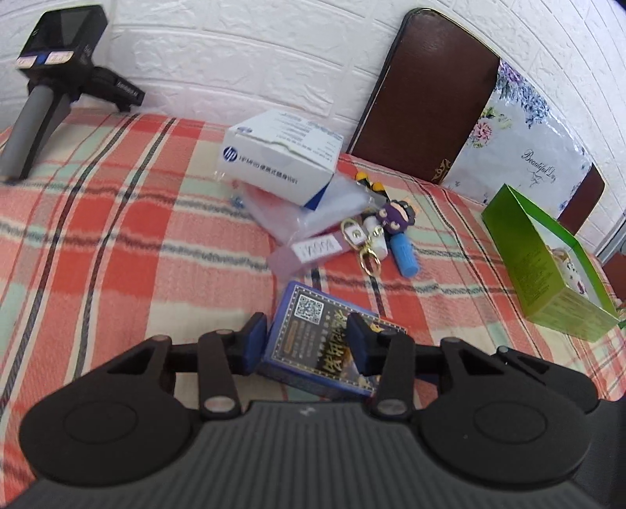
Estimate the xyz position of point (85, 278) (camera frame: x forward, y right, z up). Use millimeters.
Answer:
(142, -135, -16)

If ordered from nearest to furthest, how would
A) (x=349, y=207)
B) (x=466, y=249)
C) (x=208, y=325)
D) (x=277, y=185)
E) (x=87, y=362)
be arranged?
(x=87, y=362) → (x=208, y=325) → (x=277, y=185) → (x=349, y=207) → (x=466, y=249)

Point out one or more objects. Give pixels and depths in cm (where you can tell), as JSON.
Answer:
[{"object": "green box", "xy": [548, 266], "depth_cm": 25.4}, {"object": "clear plastic bag", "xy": [309, 231]}, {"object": "white HP box", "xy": [280, 155], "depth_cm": 17.4}, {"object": "blue tube", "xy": [405, 257], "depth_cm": 24.3}]

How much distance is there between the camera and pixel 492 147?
405mm

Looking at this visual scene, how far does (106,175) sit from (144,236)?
0.087 metres

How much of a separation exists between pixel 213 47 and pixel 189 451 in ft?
1.271

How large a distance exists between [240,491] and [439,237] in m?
0.327

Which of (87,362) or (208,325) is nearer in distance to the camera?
(87,362)

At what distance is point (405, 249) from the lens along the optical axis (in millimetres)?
248

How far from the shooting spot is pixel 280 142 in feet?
0.596

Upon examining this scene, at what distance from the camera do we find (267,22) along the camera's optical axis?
0.885ft

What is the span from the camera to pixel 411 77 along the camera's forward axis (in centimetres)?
32.7

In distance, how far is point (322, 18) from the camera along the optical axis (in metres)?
0.275

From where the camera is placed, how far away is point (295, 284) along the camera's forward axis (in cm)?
16.5

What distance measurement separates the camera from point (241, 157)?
0.586 ft

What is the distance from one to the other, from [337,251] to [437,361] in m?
0.137

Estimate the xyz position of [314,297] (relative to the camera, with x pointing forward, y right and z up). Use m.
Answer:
(0.163, 0.005, -0.025)

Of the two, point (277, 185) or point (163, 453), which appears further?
point (277, 185)
